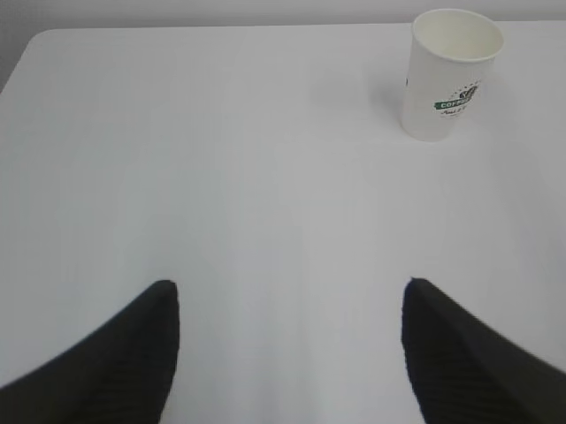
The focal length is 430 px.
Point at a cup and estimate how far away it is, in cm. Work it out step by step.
Pixel: (448, 74)
Opposite edges: (408, 71), (483, 80)
Size in pixels = sqrt((483 - 408)^2 + (80 - 71)^2) = 76 px
Real size: about 7.1 cm
Distance from the camera = focal length * real size / size in pixels = 430 * 7.1 / 76 = 40.2 cm
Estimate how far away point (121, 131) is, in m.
0.497
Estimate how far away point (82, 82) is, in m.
0.551
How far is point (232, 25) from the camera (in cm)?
66.6
